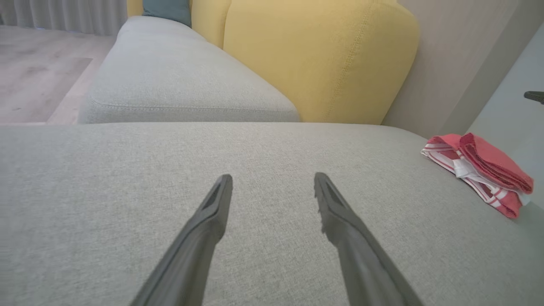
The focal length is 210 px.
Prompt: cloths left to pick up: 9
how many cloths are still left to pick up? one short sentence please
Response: there are 9 cloths left to pick up.

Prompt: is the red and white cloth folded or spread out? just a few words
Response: folded up

Prompt: i need the depth for point (138, 248)
[inches] Leave out the unit.
Response: 5.6

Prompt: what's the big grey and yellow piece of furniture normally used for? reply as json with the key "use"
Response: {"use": "sitting or lounging on"}

Prompt: Along the viewing direction, how far away is the yellow back cushion at (318, 59)? [inches] Leave out the unit.
Response: 24.6

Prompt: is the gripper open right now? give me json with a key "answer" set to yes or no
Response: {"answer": "yes"}

